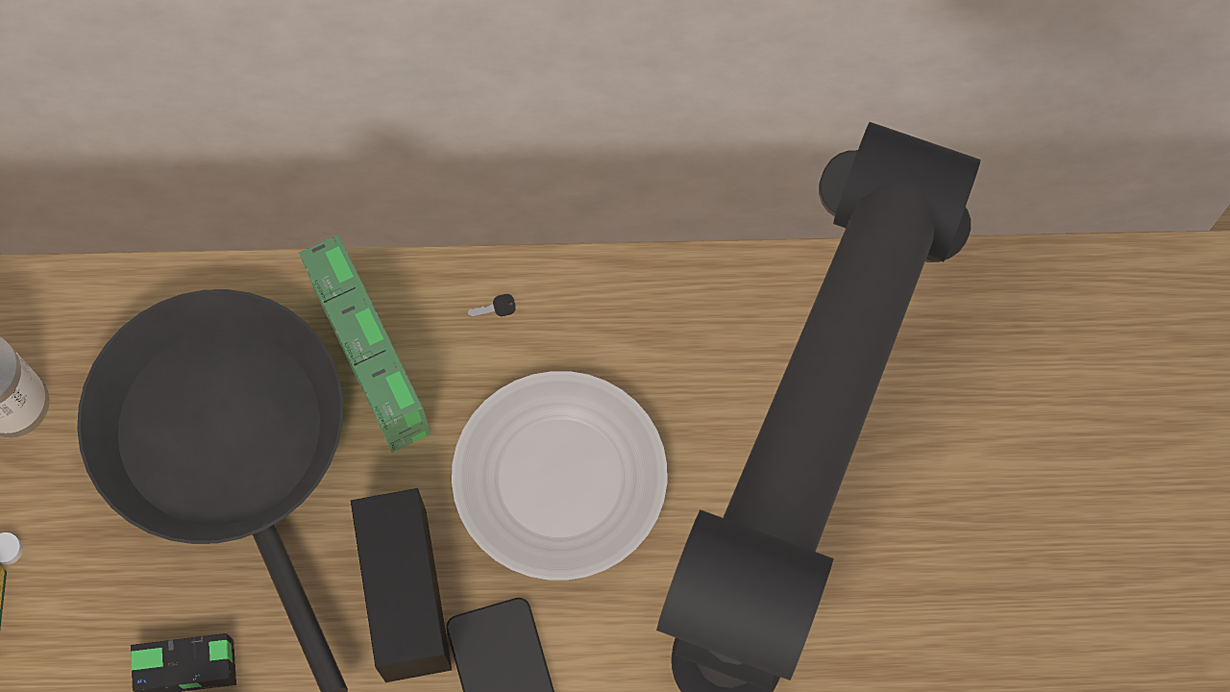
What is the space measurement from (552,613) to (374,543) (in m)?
0.179

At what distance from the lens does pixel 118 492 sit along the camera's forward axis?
1785 mm

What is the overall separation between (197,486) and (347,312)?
21.5cm

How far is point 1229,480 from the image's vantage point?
181.9cm

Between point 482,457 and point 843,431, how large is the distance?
670 mm

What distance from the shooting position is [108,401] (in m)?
1.821

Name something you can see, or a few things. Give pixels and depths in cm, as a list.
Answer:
- box (184, 664): 172.8 cm
- key (496, 307): 186.8 cm

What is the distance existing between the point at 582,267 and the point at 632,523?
0.256 m

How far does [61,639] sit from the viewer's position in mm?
1771

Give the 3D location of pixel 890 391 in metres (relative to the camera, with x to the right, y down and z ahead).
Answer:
(0.256, 0.042, 1.846)

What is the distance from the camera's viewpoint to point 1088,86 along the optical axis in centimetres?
201.7

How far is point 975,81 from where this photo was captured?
1999 mm

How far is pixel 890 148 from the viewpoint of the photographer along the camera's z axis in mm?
1347

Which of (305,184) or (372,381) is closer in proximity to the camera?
(372,381)

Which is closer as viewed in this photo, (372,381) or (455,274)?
(372,381)

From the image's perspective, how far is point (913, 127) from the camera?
210.1cm

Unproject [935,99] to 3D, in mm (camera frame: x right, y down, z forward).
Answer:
(329, -253, 2037)

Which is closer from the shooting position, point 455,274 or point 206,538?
point 206,538
